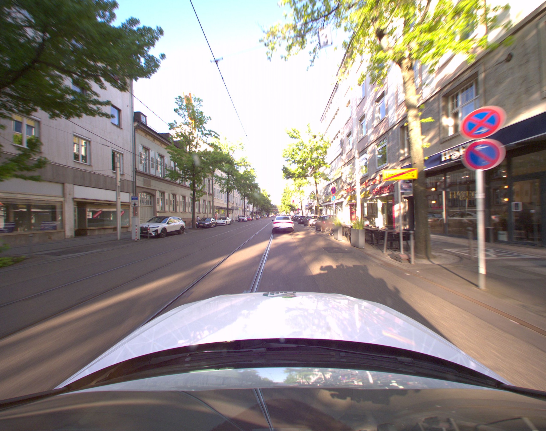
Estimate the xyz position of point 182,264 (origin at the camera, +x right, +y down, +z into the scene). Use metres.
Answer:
(-2.97, 1.55, 6.43)

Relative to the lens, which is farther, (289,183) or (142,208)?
(289,183)

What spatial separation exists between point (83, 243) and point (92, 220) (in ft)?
35.3

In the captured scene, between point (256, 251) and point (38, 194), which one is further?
point (38, 194)

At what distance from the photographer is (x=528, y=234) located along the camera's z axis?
8.01 meters

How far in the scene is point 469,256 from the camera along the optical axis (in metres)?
5.96

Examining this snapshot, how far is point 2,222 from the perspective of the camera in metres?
14.1

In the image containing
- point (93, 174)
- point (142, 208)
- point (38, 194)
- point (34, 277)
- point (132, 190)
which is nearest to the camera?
point (34, 277)

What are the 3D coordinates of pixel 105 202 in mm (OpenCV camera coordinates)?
(-14436, -954, 17234)

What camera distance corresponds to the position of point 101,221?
20.2m

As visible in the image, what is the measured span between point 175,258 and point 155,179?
2079cm

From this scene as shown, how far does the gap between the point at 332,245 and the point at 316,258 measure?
3.19 meters

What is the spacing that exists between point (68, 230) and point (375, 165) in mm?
23833

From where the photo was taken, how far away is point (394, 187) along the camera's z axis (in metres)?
15.0

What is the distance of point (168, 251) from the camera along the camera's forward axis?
348 inches

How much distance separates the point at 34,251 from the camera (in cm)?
883

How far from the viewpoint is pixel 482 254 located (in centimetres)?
647

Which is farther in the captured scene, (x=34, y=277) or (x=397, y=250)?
(x=397, y=250)

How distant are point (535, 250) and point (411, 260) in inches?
173

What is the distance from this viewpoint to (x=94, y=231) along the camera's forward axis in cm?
1681

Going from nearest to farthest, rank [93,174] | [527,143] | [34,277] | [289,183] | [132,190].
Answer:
[34,277] < [527,143] < [93,174] < [132,190] < [289,183]

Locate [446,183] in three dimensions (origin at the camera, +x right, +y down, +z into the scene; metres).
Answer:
(8.82, -1.57, 10.63)

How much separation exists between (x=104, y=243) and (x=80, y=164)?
23.7ft
